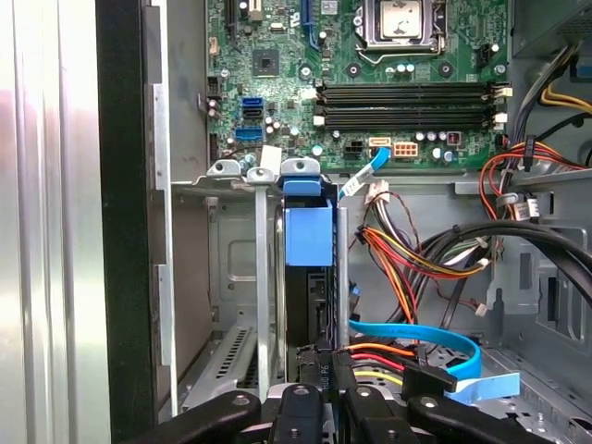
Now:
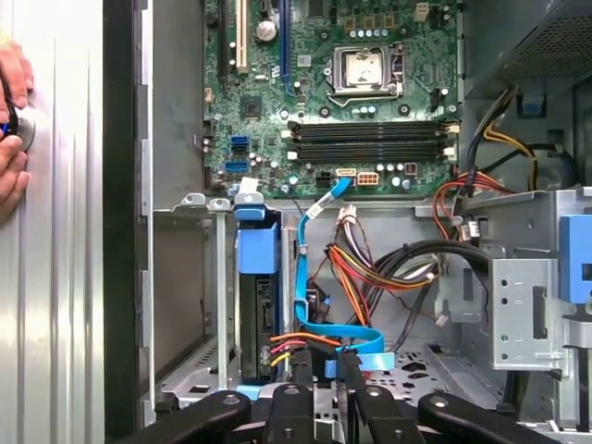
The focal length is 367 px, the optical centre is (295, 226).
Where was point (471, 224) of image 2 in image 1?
[530, 202]
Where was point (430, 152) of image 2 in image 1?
[475, 119]
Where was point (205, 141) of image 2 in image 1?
[211, 103]
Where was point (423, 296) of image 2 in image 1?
[462, 284]
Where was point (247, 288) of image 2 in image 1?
[296, 283]
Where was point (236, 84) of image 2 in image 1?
[247, 34]
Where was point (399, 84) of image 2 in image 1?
[441, 39]
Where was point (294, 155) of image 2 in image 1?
[321, 121]
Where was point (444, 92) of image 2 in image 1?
[495, 48]
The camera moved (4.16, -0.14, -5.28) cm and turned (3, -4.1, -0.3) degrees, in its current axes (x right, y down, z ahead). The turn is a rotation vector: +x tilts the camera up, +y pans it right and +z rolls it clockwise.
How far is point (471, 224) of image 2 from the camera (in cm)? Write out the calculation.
In image 1: (530, 202)
Lens distortion: small
Corrected for the turn = (530, 202) rotated by (-3, 4.1, 0.3) degrees = (568, 222)
Disparity in x = 568 - 471 = 97 px
Pixels from centre = 568 - 295 = 273 px
Depth = (focal length · move right - pixels from centre · move ahead) / disparity = (367 · 4.16 - 273 · (-5.28)) / 97 = (1526.72 - (-1441.44)) / 97 = 2968.16 / 97 = 30.6 cm
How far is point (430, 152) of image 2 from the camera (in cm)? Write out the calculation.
In image 1: (475, 119)
Lens distortion: small
Corrected for the turn = (475, 119) rotated by (-3, 4.1, 0.3) degrees = (507, 137)
Disparity in x = 507 - 430 = 77 px
Pixels from centre = 507 - 295 = 212 px
Depth = (focal length · move right - pixels from centre · move ahead) / disparity = (367 · 4.16 - 212 · (-5.28)) / 77 = (1526.72 - (-1119.36)) / 77 = 2646.08 / 77 = 34.4 cm
